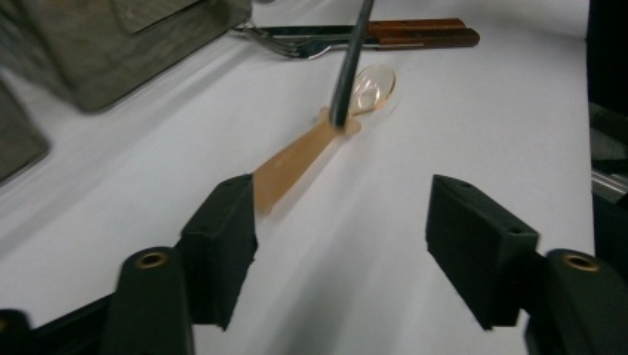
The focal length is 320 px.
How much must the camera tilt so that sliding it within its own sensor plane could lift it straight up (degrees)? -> 53 degrees
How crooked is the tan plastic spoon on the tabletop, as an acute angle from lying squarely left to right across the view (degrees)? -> 58 degrees
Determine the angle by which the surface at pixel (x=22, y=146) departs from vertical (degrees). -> 0 degrees
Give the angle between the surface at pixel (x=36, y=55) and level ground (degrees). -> 89 degrees
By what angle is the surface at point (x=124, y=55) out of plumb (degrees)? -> 2 degrees
